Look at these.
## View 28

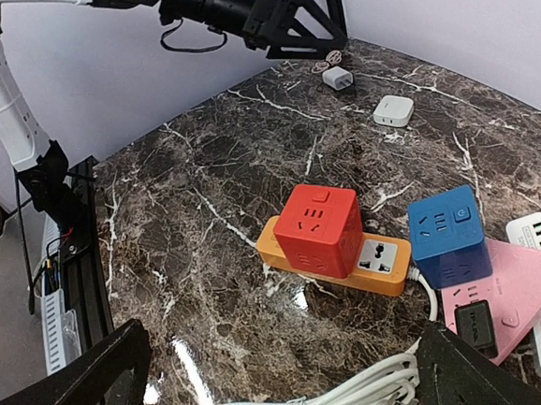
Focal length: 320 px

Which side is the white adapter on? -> right
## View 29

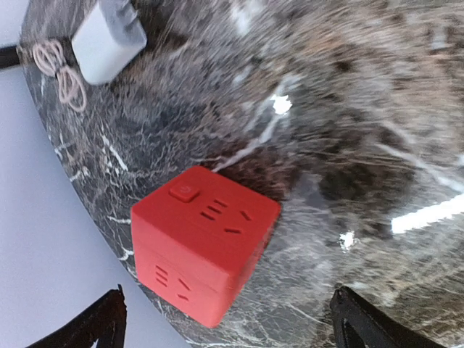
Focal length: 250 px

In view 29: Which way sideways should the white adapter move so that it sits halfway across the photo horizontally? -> right
